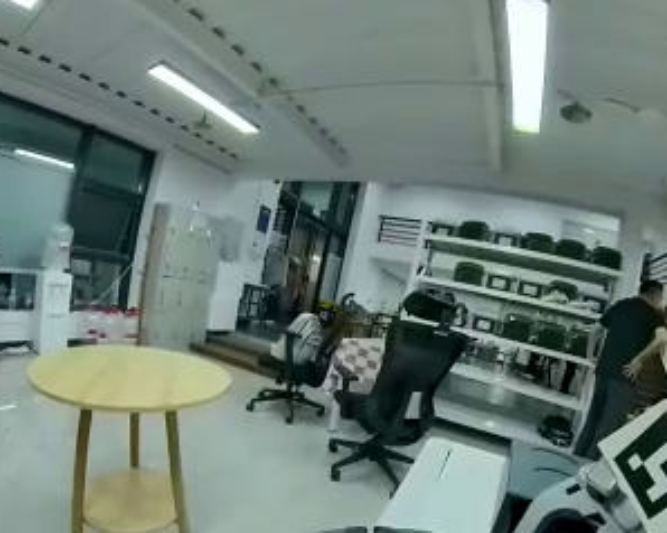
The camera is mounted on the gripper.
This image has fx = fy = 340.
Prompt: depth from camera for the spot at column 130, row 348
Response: 120 cm from the camera.

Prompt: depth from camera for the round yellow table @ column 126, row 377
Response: 87 cm from the camera.

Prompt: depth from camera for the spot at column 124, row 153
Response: 422 cm from the camera.

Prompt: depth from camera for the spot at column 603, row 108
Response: 211 cm from the camera.

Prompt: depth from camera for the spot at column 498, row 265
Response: 342 cm from the camera.

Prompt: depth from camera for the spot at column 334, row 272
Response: 611 cm from the camera.

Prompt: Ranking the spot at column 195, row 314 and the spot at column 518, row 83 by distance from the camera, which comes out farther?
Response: I'd go with the spot at column 195, row 314.

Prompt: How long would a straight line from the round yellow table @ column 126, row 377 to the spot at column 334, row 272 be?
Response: Just about 529 cm.

